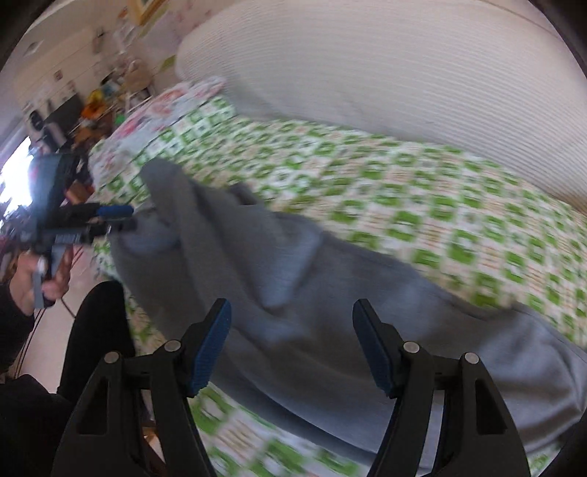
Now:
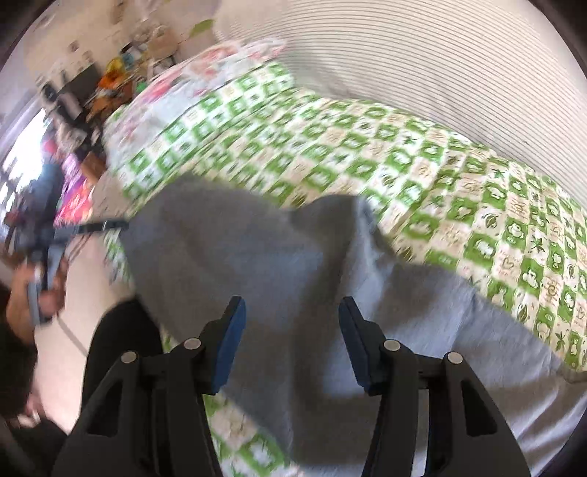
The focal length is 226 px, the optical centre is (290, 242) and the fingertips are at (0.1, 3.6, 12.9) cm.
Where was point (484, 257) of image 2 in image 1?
[347, 216]
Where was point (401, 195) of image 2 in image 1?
[291, 185]
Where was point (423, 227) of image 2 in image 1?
[301, 205]
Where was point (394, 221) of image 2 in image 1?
[281, 204]
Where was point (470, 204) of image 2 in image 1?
[347, 181]
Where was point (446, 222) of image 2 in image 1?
[321, 198]
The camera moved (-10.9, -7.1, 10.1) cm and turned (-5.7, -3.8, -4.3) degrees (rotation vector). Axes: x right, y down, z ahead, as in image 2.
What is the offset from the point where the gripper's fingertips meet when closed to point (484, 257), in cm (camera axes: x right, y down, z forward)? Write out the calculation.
In image 1: (347, 216)
Lens distortion: too large to triangulate
Depth by eye ~ 17.4 cm
Right of the camera ~ 20.6 cm
Down from the camera ~ 1.5 cm
From the fingertips = (right, down, depth) - fingertips = (20.6, 1.5, 17.4) - (0.1, 3.6, 12.9) = (20.5, -2.1, 4.5) cm
Would closing now pinch that exact spot? no
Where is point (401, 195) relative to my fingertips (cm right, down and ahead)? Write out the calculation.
In image 1: (291, 185)
Lens distortion: too large to triangulate
Depth by eye ~ 26.1 cm
Right of the camera ~ 14.2 cm
Down from the camera ~ -6.2 cm
From the fingertips = (right, down, depth) - fingertips = (14.2, -6.2, 26.1) - (0.1, 3.6, 12.9) = (14.1, -9.8, 13.2) cm
Would closing now pinch that exact spot? no
